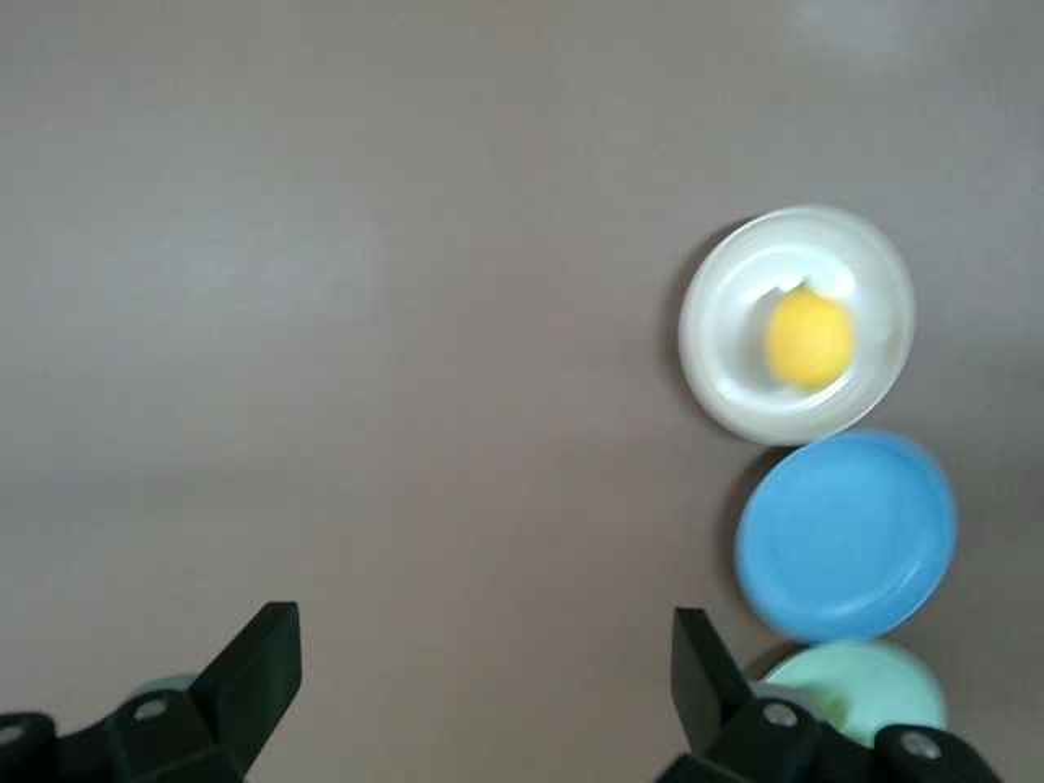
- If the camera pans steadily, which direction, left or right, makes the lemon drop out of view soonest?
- Left
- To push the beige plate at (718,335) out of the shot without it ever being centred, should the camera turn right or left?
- Left
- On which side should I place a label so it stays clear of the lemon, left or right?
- Left
